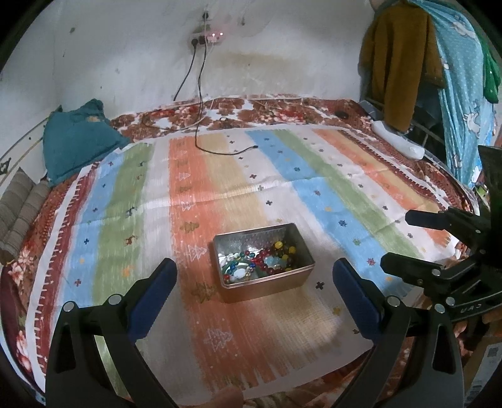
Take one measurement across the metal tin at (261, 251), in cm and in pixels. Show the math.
Physical span ≈ 11.1 cm
Edge pixels: (257, 228), (269, 294)
Span in pixels = sqrt((269 - 257)^2 + (294 - 228)^2) = 67 px
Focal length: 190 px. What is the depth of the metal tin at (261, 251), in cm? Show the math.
Depth = focal length * physical span / span in pixels = 190 * 11.1 / 67 = 31.5 cm
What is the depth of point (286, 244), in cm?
35.0
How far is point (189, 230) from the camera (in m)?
0.381
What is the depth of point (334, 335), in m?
0.228
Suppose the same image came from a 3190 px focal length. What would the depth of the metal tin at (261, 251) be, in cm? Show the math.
Depth = focal length * physical span / span in pixels = 3190 * 11.1 / 67 = 528.5 cm
